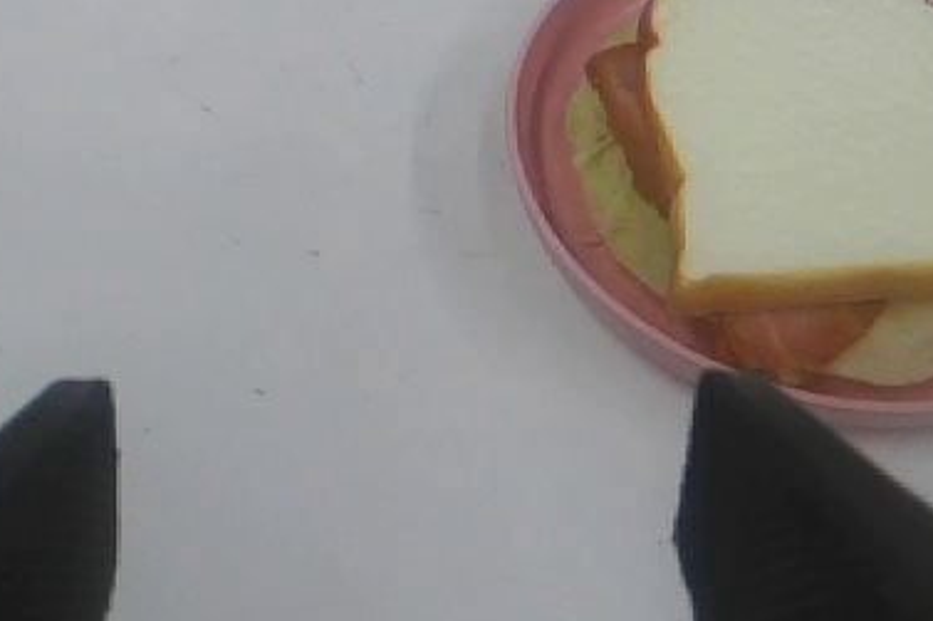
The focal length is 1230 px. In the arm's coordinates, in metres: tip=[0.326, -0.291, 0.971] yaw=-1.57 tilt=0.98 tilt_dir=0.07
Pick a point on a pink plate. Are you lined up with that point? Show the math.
Pink plate: pixel (560, 70)
Spot straight below the gripper: below the picture
Error right in the picture ~ 0.042 m
Error up in the picture ~ 0.234 m
Picture right, in the arm's axes = (cos(yaw), sin(yaw)) = (cos(-1.57), sin(-1.57)) = (0.001, -1.000)
Picture up, in the arm's axes = (-sin(yaw), cos(yaw)) = (1.000, 0.001)
Move = error right * picture right + error up * picture up = 0.042 * (0.001, -1.000) + 0.234 * (1.000, 0.001) = (0.234, -0.042) m
New position = tip + move = (0.326, -0.291) + (0.234, -0.042) = (0.560, -0.333) m
Length of the move = sqrt(0.234**2 + (-0.042)**2) = 0.238 m
Lined up (within 0.02 m)? 0.238 >= 0.02, so no
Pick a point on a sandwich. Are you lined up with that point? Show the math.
Sandwich: pixel (832, 127)
Spot straight below the gripper: below the picture
Error right in the picture ~ 0.118 m
Error up in the picture ~ 0.177 m
Picture right, in the arm's axes = (cos(yaw), sin(yaw)) = (cos(-1.57), sin(-1.57)) = (0.001, -1.000)
Picture up, in the arm's axes = (-sin(yaw), cos(yaw)) = (1.000, 0.001)
Move = error right * picture right + error up * picture up = 0.118 * (0.001, -1.000) + 0.177 * (1.000, 0.001) = (0.177, -0.118) m
New position = tip + move = (0.326, -0.291) + (0.177, -0.118) = (0.503, -0.409) m
Length of the move = sqrt(0.177**2 + (-0.118)**2) = 0.213 m
Lined up (within 0.02 m)? 0.213 >= 0.02, so no
